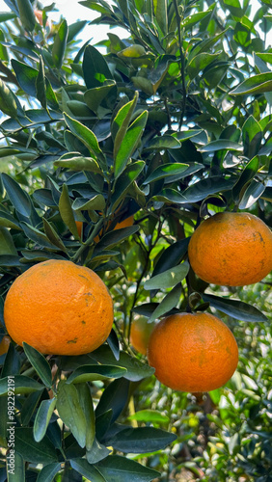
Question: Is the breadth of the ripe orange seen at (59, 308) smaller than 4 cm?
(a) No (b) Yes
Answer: (a)

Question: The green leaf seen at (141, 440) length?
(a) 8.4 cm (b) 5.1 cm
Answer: (b)

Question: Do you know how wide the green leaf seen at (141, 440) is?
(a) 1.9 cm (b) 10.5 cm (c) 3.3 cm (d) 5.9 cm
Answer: (a)

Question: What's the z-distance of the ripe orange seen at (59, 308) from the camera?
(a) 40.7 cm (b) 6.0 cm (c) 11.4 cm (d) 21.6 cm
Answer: (a)

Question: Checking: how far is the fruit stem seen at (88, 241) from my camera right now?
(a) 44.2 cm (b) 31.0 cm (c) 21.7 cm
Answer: (a)

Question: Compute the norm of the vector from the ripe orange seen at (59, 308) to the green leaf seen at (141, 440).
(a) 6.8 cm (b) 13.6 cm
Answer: (b)

